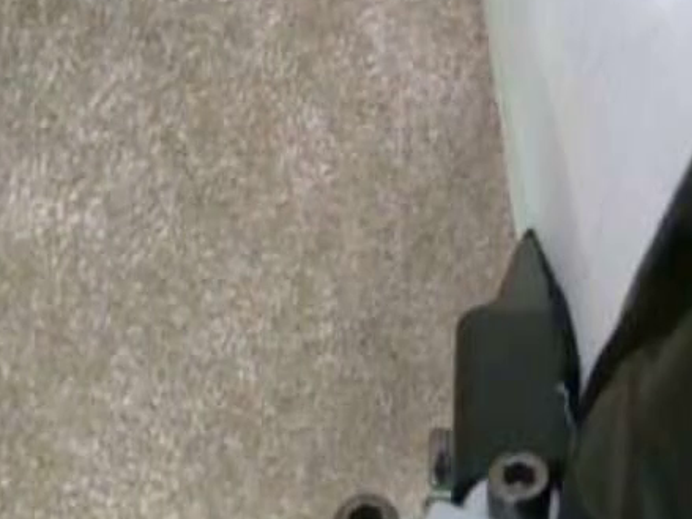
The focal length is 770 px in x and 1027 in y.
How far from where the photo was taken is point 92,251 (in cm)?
29.3

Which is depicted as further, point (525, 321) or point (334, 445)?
point (334, 445)

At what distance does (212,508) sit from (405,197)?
5.08 inches

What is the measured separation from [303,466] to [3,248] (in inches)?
4.98

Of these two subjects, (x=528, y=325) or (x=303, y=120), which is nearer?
(x=528, y=325)

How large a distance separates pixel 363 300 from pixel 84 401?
11.4cm

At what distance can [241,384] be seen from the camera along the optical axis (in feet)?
1.044

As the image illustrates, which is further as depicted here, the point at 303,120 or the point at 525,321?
the point at 303,120

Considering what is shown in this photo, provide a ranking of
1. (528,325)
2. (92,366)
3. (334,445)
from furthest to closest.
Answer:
(334,445)
(92,366)
(528,325)

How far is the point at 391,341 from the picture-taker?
13.75 inches

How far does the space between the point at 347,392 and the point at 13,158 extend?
142 mm

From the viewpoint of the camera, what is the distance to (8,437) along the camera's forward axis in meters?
0.282

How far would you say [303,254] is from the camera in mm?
330

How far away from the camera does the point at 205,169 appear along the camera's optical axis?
311 millimetres

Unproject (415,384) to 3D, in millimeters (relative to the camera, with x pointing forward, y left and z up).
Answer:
(354, -33, -43)

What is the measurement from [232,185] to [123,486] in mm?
93

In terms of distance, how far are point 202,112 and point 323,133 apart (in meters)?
0.051

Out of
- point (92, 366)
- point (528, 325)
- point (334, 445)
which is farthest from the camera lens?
point (334, 445)

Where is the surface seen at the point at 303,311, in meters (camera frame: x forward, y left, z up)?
(0.330, 0.016, -0.016)

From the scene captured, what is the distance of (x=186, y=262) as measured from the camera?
308 mm

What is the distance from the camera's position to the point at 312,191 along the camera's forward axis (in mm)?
332

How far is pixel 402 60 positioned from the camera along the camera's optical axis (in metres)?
0.350

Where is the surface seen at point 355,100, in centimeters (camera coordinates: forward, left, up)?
(34.0, -0.6, 5.2)
